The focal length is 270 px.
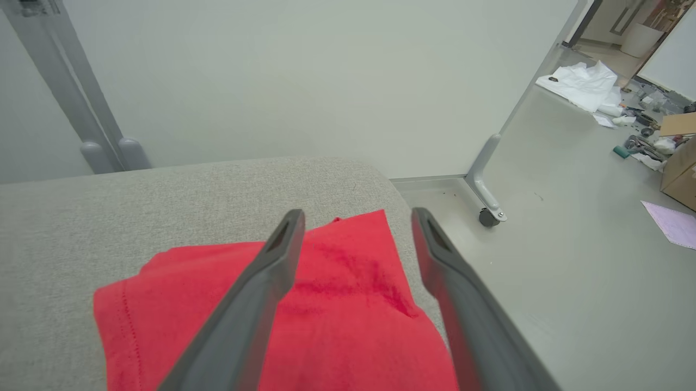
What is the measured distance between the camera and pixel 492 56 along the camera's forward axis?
2.154 feet

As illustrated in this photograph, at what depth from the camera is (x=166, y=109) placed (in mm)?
526

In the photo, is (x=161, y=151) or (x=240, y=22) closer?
(x=240, y=22)

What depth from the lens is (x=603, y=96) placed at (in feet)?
5.964

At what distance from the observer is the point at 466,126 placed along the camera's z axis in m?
0.805

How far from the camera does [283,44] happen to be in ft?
1.676

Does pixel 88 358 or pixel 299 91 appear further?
pixel 299 91

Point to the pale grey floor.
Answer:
(571, 271)

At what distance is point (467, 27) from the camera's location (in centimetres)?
58.8

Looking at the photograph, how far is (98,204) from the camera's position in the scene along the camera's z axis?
0.905ft

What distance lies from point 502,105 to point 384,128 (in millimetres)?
364

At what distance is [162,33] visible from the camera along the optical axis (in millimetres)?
439

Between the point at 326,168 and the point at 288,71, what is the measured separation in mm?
278

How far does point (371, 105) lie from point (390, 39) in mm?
151

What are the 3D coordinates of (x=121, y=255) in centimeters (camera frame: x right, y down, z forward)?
(-20.5, 5.5, 23.8)

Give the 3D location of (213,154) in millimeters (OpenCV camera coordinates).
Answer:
(-312, -96, 626)

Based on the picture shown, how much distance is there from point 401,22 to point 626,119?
2007 mm
